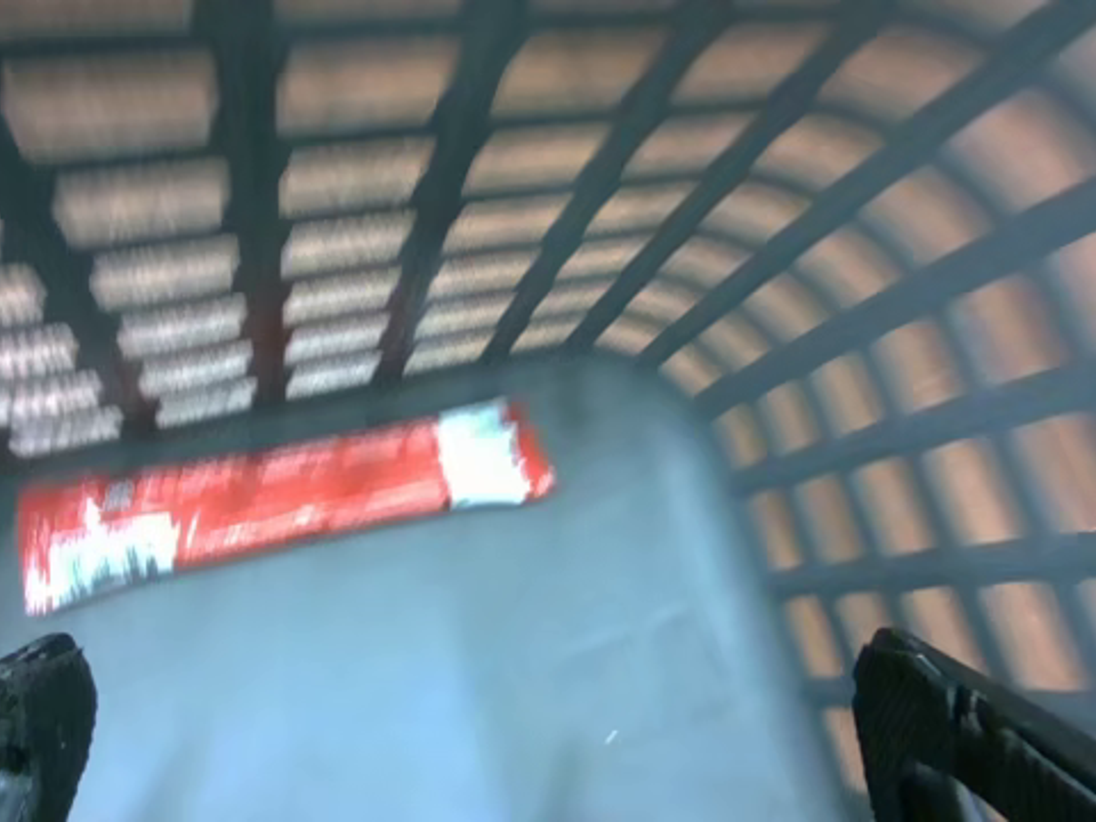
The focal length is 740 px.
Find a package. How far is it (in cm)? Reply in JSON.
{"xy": [117, 533], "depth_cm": 21.6}
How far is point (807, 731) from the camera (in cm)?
23.7
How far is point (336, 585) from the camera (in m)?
0.228
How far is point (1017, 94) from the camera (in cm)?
14.3
